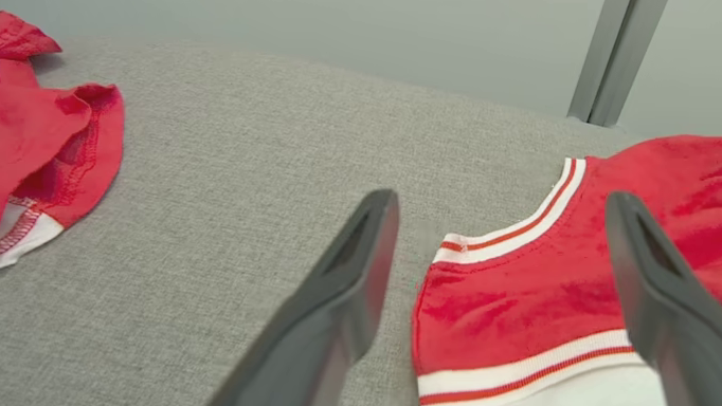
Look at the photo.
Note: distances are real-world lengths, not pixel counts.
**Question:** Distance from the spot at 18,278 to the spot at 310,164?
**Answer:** Somewhere around 0.139 m.

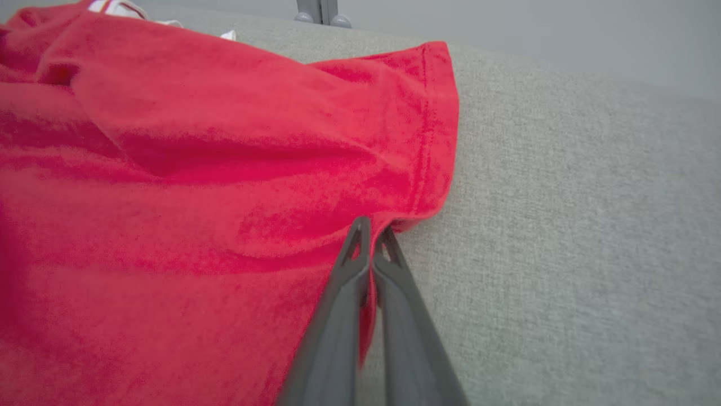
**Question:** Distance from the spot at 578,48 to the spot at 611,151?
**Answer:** Somewhere around 0.418 m.

